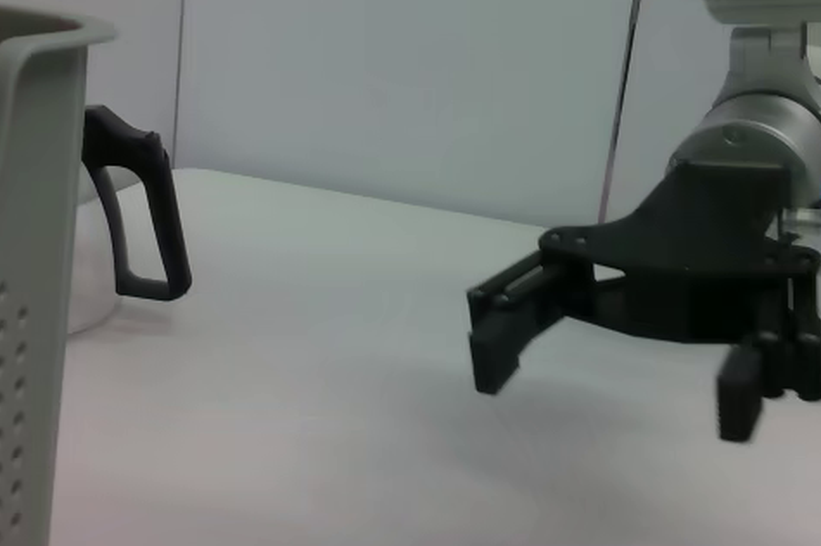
If the image were rotated by two quarter turns, would the black handle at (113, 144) sit on the left or right?
right

Starting at the middle of the photo, does the path to the black handle head away from or towards the left border?
towards

